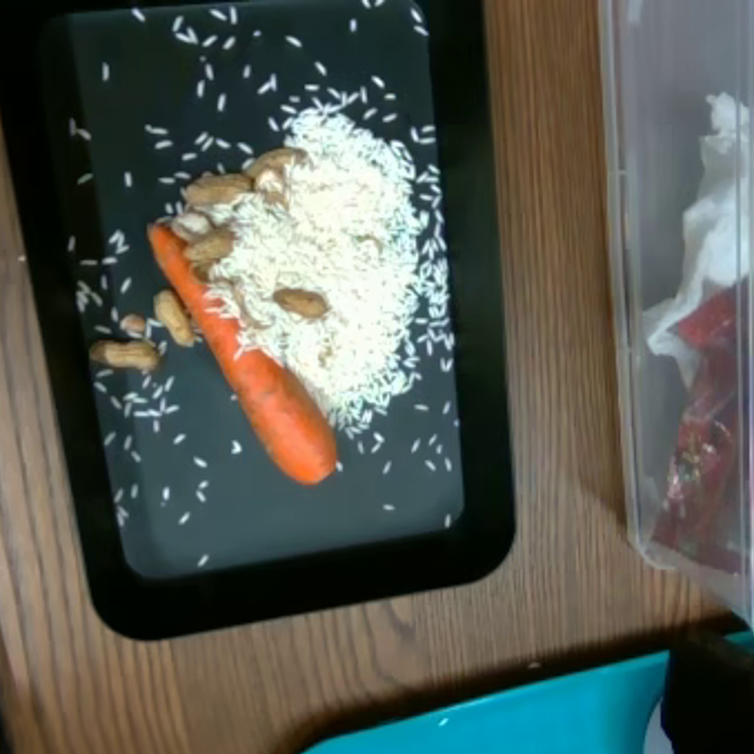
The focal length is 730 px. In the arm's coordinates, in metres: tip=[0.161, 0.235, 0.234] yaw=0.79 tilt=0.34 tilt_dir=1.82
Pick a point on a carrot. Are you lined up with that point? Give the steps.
Carrot: at (290, 425)
Where the gripper would land: (228, 391)
Gap right in the picture ≈ 0.026 m
Gap up in the picture ≈ -0.012 m
Picture right, in the arm's axes = (cos(yaw), sin(yaw)) = (cos(0.79), sin(0.79)) = (0.704, 0.710)
Picture up, in the arm's axes = (-sin(yaw), cos(yaw)) = (-0.710, 0.704)
Move = gap right × picture right + gap up × picture up = 0.026 × (0.704, 0.710) + (-0.012) × (-0.710, 0.704) = (0.027, 0.010) m
Target = tip + move = (0.161, 0.235) + (0.027, 0.010) = (0.188, 0.245) m
Length of the move = √(0.027² + 0.010²) = 0.029 m
Lined up (within 0.02 m)? 0.029 ≥ 0.02, so no
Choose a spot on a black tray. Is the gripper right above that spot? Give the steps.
Black tray: at (363, 537)
Where the gripper would land: (228, 391)
Gap right in the picture ≈ 0.065 m
Gap up in the picture ≈ -0.072 m
Picture right, in the arm's axes = (cos(yaw), sin(yaw)) = (cos(0.79), sin(0.79)) = (0.704, 0.710)
Picture up, in the arm's axes = (-sin(yaw), cos(yaw)) = (-0.710, 0.704)
Move = gap right × picture right + gap up × picture up = 0.065 × (0.704, 0.710) + (-0.072) × (-0.710, 0.704) = (0.097, -0.005) m
Target = tip + move = (0.161, 0.235) + (0.097, -0.005) = (0.258, 0.230) m
Length of the move = √(0.097² + (-0.005)²) = 0.097 m
Lined up (within 0.02 m)? 0.097 ≥ 0.02, so no
